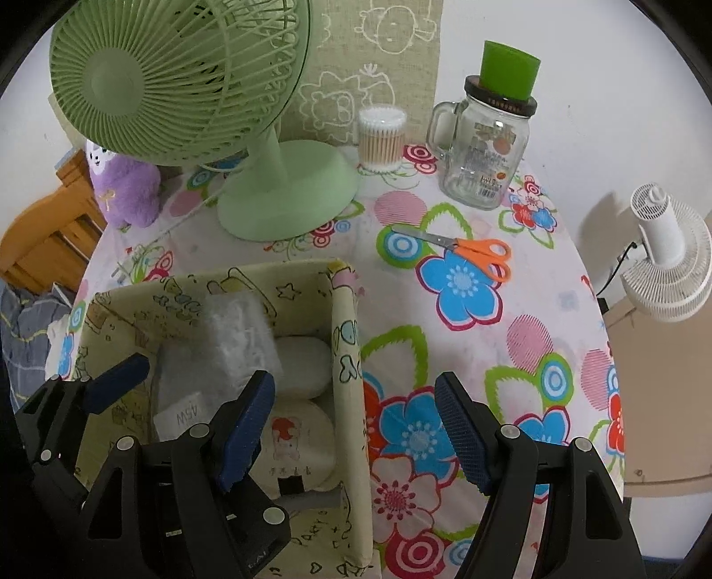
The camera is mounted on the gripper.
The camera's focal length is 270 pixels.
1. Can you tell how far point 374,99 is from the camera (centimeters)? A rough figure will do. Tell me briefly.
The depth of point 374,99 is 28 centimeters.
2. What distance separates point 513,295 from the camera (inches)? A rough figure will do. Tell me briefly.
The depth of point 513,295 is 9 inches.
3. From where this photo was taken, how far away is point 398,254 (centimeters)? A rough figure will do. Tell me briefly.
In camera coordinates, point 398,254 has a depth of 25 centimeters.
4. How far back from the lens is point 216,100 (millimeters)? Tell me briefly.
Seen from the camera, point 216,100 lies at a depth of 105 millimeters.
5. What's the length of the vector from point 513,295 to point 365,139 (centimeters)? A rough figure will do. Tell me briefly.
In the real scene, point 513,295 and point 365,139 are separated by 23 centimeters, point to point.
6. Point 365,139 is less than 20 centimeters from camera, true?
nope
